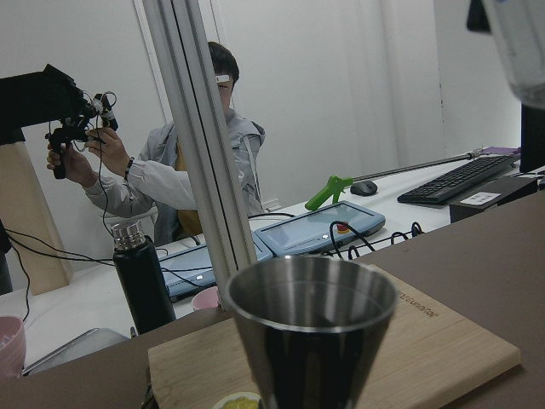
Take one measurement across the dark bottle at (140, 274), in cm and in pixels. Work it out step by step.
Actual size ≈ 6.7 cm
Edge pixels: (121, 281), (160, 268)
Size in pixels = sqrt((160 - 121)^2 + (281 - 268)^2) = 41 px
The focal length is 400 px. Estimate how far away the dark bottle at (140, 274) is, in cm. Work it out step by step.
Depth = focal length * actual size / size in pixels = 400 * 6.7 / 41 = 65.4 cm
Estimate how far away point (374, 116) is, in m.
2.61
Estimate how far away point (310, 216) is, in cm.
113.2
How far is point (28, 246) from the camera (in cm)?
101.4
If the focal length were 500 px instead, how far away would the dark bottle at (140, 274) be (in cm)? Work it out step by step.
Depth = focal length * actual size / size in pixels = 500 * 6.7 / 41 = 81.7 cm
